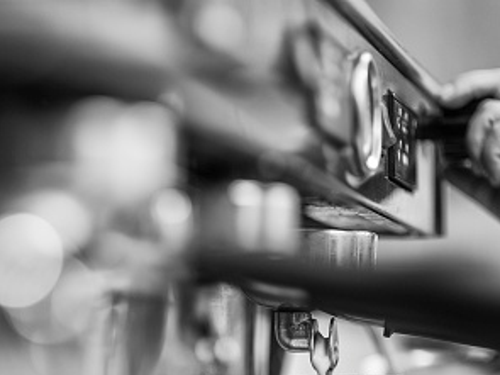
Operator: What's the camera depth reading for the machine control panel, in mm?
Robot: 1177
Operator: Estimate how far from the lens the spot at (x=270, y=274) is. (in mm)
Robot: 762
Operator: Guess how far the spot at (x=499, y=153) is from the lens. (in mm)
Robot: 1307
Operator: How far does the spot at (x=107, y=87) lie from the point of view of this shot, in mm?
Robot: 855
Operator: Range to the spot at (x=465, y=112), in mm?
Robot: 1308
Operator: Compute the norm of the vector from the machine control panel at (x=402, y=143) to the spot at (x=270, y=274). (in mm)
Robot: 438
